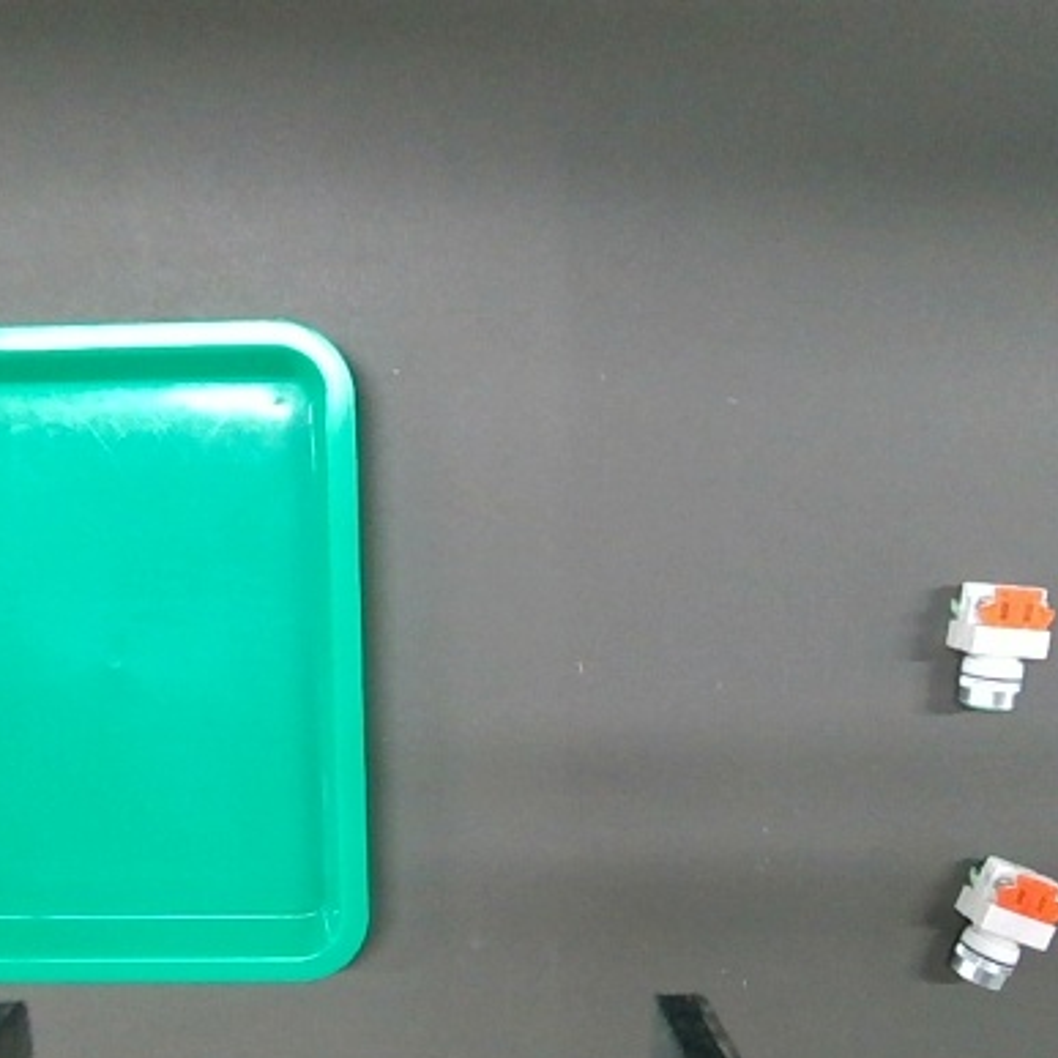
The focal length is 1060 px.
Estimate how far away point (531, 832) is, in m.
0.564
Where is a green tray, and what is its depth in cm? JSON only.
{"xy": [91, 526], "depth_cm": 54.2}
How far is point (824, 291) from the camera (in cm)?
51.5
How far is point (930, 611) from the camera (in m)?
0.540
